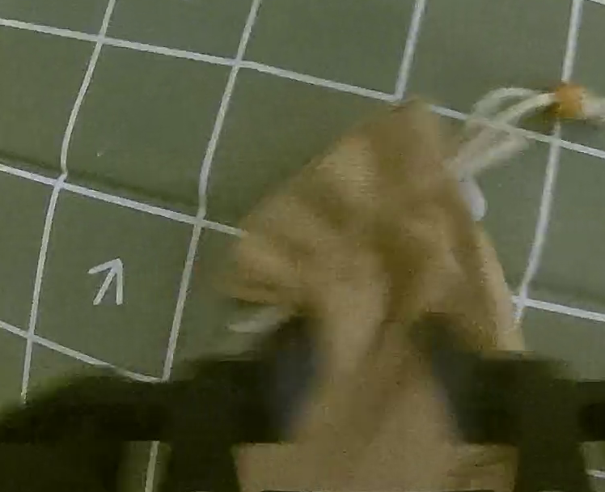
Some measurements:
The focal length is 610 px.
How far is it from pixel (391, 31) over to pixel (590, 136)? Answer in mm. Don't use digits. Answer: sixty-seven millimetres
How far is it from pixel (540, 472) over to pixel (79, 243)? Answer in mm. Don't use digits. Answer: one hundred fifty-two millimetres
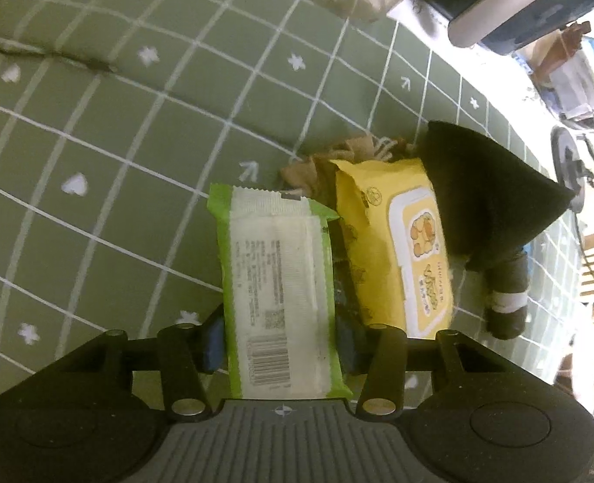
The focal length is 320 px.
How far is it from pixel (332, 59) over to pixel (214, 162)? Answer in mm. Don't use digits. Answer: one hundred thirty millimetres
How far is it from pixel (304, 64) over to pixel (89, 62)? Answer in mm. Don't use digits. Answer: one hundred fifty-six millimetres
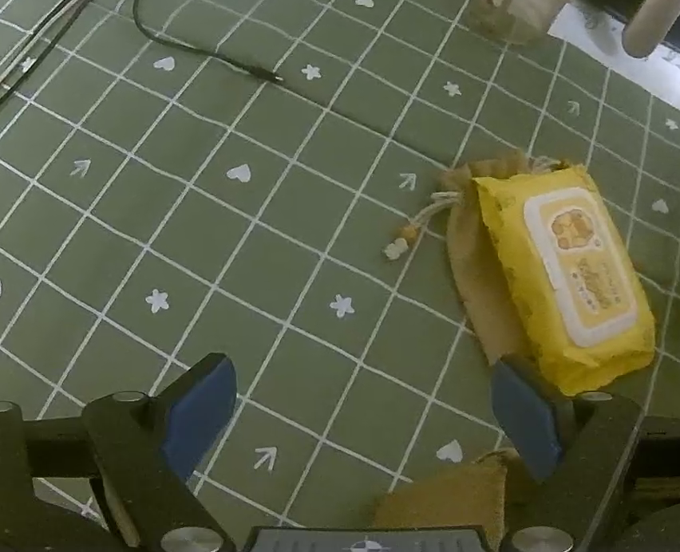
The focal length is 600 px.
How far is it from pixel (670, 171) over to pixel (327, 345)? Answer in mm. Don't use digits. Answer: three hundred twenty-three millimetres
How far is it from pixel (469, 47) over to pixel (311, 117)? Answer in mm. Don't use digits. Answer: one hundred fifty-five millimetres
